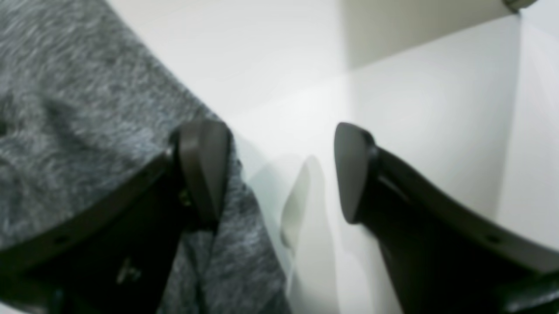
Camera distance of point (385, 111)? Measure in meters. 0.146 m.
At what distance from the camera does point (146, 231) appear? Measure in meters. 0.069 m.
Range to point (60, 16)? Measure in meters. 0.120 m.
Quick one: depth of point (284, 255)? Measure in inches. 4.5 in.
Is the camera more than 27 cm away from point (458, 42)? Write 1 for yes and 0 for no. 0
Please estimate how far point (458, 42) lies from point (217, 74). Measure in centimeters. 17.3 cm.
